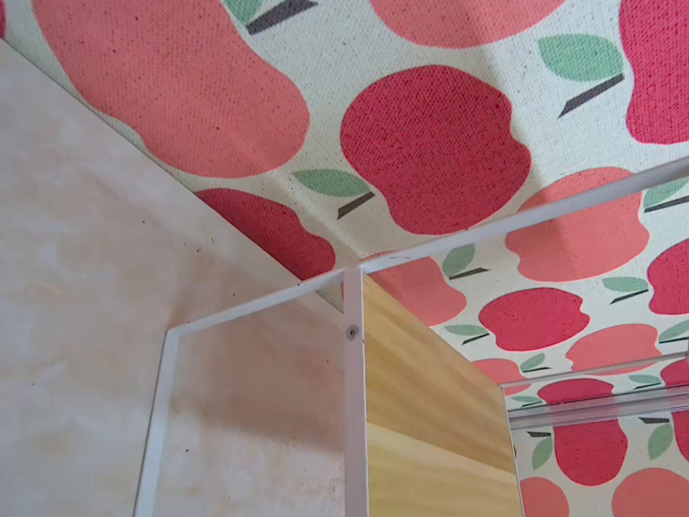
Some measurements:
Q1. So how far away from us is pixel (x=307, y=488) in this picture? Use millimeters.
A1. 410 mm

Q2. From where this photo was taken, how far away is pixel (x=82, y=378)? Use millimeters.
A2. 270 mm

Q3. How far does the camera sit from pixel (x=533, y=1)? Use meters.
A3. 0.284 m

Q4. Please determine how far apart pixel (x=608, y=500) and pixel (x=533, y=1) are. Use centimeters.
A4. 83.0 cm

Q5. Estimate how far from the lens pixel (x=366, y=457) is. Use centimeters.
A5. 21.0 cm

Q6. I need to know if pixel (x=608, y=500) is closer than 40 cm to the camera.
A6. No

